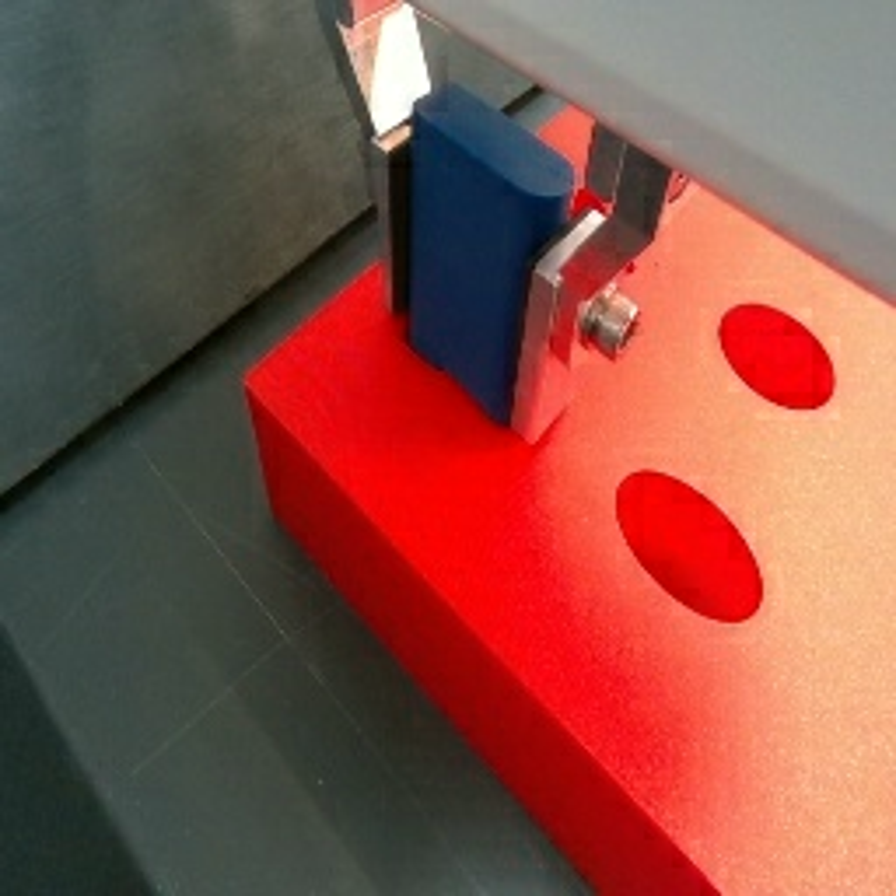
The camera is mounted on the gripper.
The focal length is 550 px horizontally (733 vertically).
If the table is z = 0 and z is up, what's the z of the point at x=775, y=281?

It's 4.8 cm up.

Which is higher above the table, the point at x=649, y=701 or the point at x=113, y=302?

The point at x=649, y=701 is higher.

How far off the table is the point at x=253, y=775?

It's 0.0 cm up.

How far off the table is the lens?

The camera is at 15.6 cm.

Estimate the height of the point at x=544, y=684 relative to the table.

Its height is 4.8 cm.

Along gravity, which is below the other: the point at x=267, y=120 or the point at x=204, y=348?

It's the point at x=204, y=348.

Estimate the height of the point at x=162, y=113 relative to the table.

Its height is 5.1 cm.

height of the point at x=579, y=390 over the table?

It's 4.9 cm up.

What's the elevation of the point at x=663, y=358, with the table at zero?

It's 4.8 cm up.

